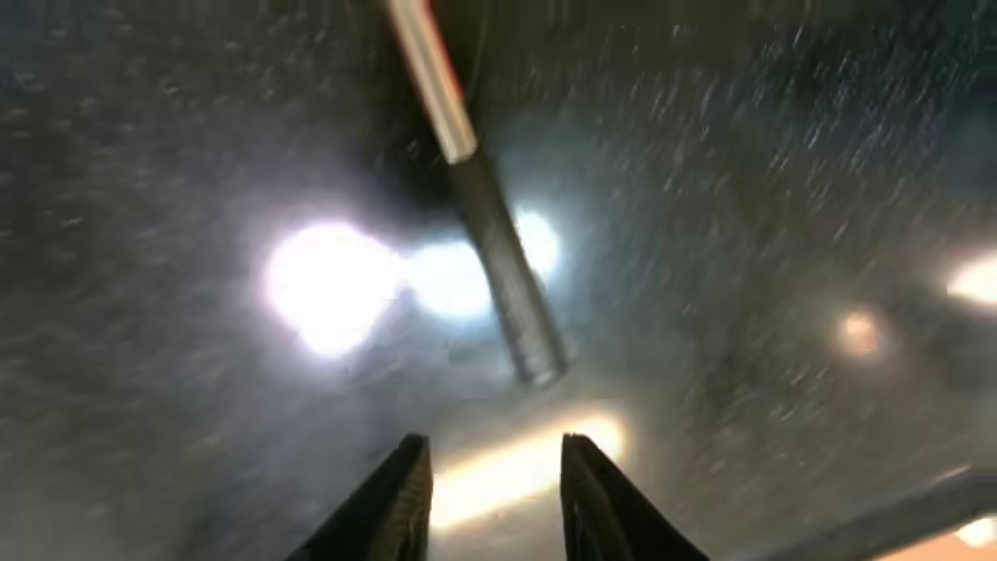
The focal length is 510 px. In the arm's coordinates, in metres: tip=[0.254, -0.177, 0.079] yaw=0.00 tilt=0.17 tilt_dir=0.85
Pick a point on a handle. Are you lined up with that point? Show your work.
Handle: at (497, 256)
Where the gripper would land: (474, 294)
Offset right in the picture ≈ 0.007 m
Offset up in the picture ≈ 0.013 m
Picture right, in the arm's axes = (cos(yaw), sin(yaw)) = (cos(0.00), sin(0.00)) = (1.000, 0.000)
Picture up, in the arm's axes = (-sin(yaw), cos(yaw)) = (0.000, 1.000)
Move = offset right * picture right + offset up * picture up = 0.007 * (1.000, 0.000) + 0.013 * (0.000, 1.000) = (0.007, 0.013) m
Target = tip + move = (0.254, -0.177) + (0.007, 0.013) = (0.261, -0.164) m
Length of the move = sqrt(0.007^2 + 0.013^2) = 0.015 m
Lined up (within 0.02 m)? 0.015 < 0.02, so yes
